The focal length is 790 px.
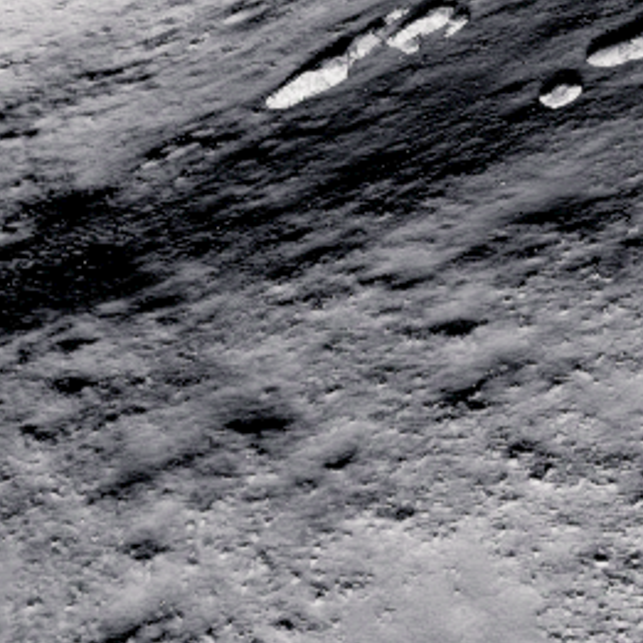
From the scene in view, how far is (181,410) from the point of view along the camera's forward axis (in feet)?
33.1

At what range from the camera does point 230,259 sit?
12.9m

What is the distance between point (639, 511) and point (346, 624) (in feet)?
8.01

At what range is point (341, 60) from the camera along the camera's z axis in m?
18.0

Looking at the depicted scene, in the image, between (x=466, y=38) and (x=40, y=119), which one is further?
(x=40, y=119)

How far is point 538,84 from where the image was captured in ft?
42.3

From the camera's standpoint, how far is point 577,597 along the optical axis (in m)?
6.25

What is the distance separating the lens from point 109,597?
317 inches

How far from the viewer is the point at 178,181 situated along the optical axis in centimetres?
1743

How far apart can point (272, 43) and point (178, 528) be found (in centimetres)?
1839

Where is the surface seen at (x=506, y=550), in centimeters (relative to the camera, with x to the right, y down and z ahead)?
(141, 185, 674)

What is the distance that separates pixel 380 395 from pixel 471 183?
3.96 meters

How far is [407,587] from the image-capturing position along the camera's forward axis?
683cm

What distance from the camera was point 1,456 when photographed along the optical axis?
11.0 meters

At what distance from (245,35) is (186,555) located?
21.2m

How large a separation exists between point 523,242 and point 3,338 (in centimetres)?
966

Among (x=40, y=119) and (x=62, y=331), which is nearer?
(x=62, y=331)

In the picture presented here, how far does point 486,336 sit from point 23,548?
5.99 metres

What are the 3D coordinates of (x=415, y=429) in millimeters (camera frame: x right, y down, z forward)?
(849, 1074, 8117)

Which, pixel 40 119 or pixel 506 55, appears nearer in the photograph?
pixel 506 55

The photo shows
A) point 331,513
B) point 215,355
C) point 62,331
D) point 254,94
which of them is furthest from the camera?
point 254,94

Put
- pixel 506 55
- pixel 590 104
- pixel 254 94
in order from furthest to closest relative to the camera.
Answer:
pixel 254 94
pixel 506 55
pixel 590 104

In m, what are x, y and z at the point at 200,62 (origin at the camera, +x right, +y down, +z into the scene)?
(-4.10, -8.52, 25.75)
